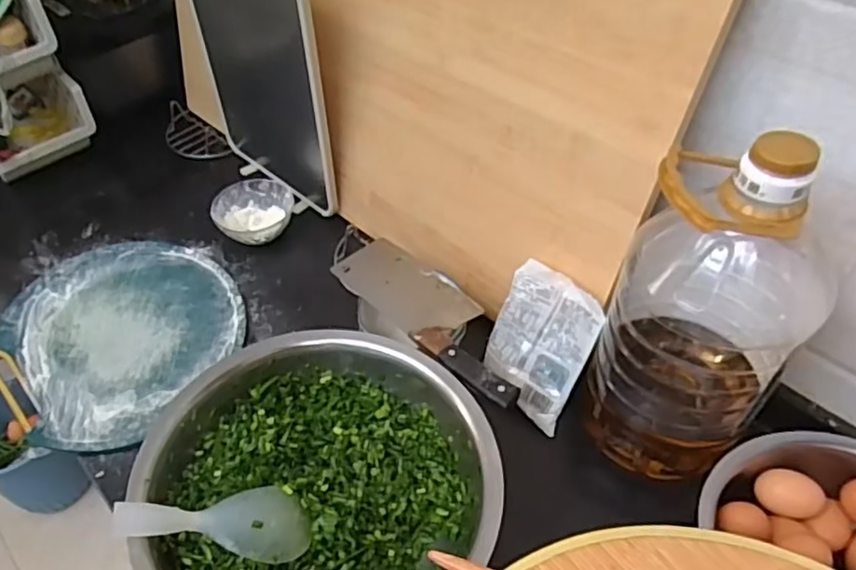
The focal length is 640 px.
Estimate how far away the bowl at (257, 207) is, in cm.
97.0
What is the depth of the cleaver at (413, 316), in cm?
73.0
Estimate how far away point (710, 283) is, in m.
0.502
